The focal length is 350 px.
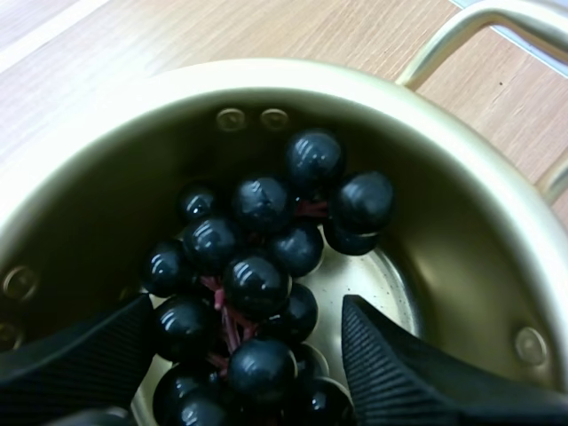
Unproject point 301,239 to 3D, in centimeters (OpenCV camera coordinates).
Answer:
(0.4, 0.7, 10.1)

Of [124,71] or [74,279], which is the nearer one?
[74,279]

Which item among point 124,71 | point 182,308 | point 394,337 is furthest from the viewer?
point 124,71

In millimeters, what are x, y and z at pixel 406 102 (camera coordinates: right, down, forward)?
(32, -31, 92)

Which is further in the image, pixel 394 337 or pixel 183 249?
pixel 183 249

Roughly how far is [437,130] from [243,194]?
0.06 m

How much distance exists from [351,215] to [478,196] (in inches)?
1.31

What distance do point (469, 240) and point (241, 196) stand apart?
2.67 inches

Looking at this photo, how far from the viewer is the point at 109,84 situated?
0.18 m

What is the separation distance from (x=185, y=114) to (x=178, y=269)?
0.05 meters

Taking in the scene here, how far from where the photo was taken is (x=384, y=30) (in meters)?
0.19

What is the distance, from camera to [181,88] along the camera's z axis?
9.7 centimetres

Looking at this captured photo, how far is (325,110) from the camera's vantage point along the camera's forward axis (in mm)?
99

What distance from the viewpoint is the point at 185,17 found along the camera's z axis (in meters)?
0.20

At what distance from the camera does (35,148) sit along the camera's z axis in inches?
6.84

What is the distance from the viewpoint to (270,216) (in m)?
0.10

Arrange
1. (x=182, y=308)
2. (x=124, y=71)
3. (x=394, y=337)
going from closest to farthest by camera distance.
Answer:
(x=394, y=337) < (x=182, y=308) < (x=124, y=71)

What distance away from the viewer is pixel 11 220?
0.280 feet

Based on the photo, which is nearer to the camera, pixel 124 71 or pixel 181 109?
pixel 181 109

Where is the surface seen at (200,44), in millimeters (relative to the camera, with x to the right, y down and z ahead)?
(-49, -95, 190)

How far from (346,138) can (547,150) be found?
4.94 inches

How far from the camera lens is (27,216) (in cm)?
8.8

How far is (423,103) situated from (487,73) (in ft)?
0.39
